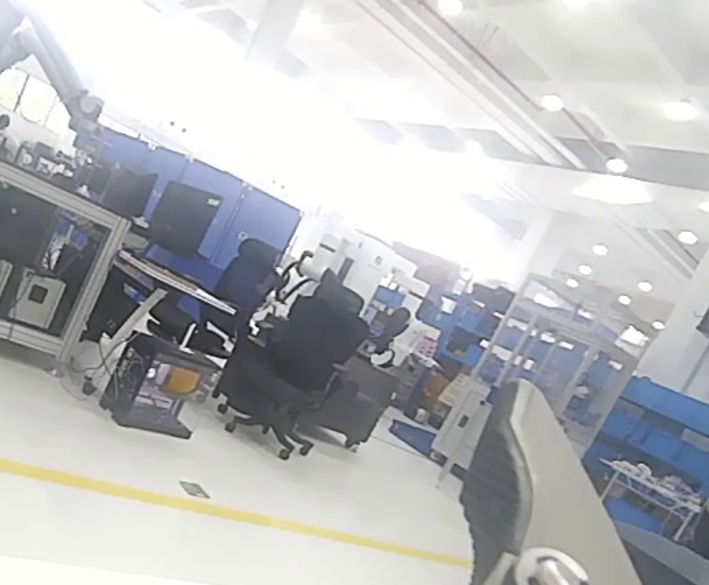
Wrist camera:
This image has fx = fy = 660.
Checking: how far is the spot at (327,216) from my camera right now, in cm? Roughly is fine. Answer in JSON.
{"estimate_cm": 834}
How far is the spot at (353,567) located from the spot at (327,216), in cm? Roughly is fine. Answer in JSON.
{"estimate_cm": 568}
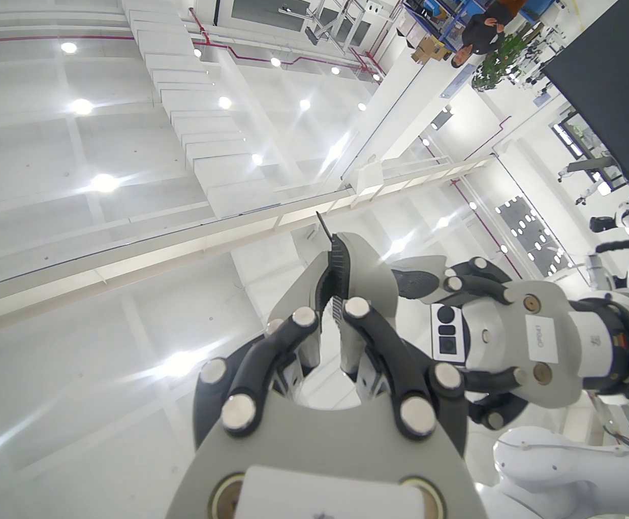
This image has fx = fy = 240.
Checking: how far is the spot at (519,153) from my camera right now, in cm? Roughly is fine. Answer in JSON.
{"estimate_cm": 846}
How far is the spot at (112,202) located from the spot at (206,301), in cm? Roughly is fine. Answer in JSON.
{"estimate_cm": 270}
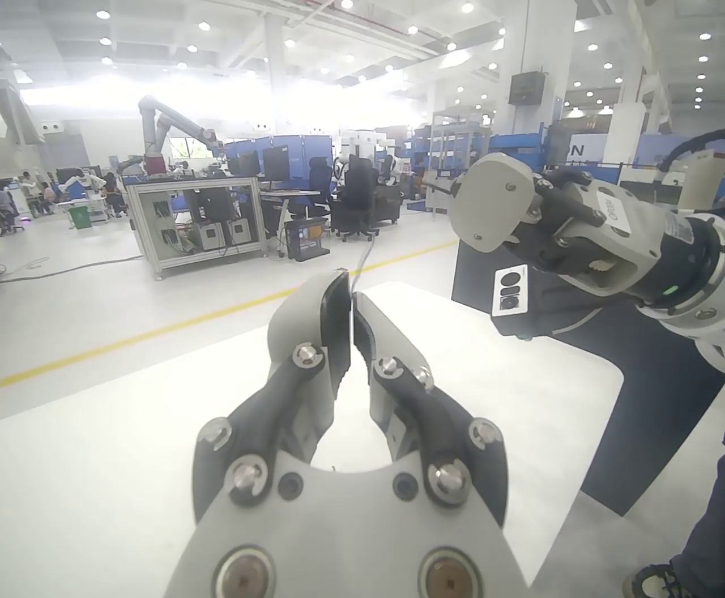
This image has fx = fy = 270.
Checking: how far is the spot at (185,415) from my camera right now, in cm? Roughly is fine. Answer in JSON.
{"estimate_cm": 41}
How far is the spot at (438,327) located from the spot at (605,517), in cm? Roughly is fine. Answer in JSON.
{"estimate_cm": 95}
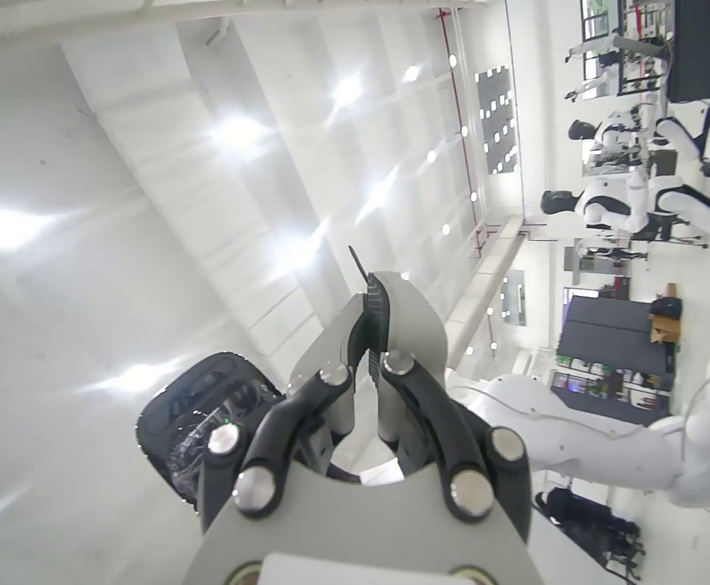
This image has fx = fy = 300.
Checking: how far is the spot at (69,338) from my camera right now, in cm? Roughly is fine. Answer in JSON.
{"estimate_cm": 330}
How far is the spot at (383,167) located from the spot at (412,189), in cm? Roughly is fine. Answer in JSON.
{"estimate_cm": 123}
